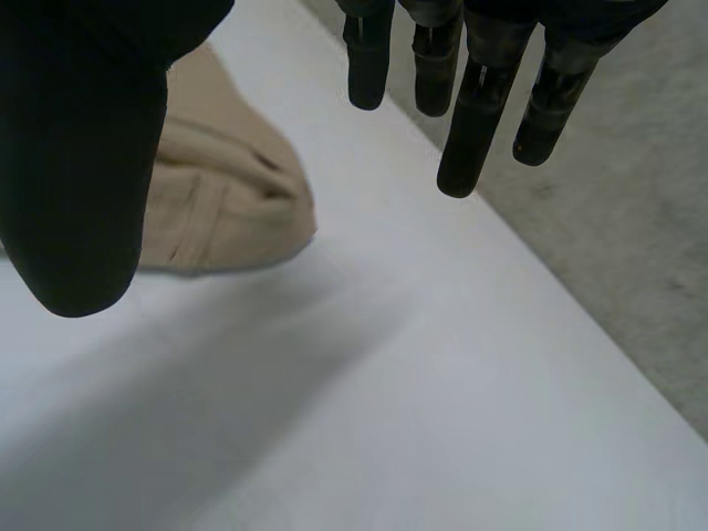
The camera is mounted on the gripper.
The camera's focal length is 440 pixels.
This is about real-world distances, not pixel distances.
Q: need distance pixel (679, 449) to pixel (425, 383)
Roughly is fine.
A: 39 centimeters
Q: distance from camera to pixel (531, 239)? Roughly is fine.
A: 64 centimeters
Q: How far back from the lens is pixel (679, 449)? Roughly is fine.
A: 53 centimeters
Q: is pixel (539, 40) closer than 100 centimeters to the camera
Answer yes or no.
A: yes
